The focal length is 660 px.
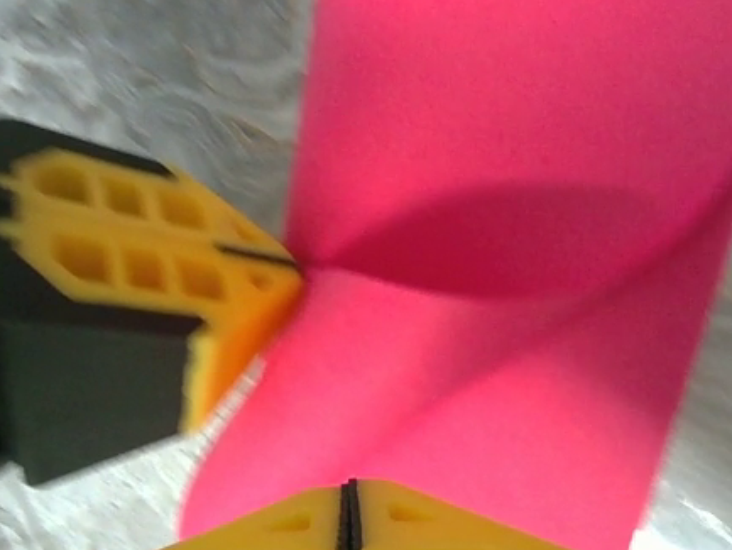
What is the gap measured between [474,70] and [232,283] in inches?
2.50

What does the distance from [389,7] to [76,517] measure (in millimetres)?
221

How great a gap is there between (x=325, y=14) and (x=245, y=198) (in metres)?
0.050

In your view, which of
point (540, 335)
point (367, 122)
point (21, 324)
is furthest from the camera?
point (367, 122)

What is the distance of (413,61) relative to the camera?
0.133 meters

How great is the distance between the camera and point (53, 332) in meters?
0.104

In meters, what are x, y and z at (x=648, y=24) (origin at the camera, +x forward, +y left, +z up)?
(0.104, -0.044, 0.039)

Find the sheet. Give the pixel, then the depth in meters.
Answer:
[526, 112], 0.118 meters

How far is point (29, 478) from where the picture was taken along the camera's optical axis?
0.437ft

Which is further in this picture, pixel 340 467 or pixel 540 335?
pixel 340 467

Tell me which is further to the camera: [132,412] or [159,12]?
[159,12]

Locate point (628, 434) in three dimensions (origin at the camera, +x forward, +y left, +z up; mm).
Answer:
(111, -44, -26)

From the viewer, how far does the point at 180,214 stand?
0.484 feet

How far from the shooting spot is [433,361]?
135 millimetres

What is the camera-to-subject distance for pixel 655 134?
105mm

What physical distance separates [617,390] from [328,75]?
89 millimetres

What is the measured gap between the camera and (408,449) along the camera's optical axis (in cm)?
14.2

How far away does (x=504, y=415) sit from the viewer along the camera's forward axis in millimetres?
126
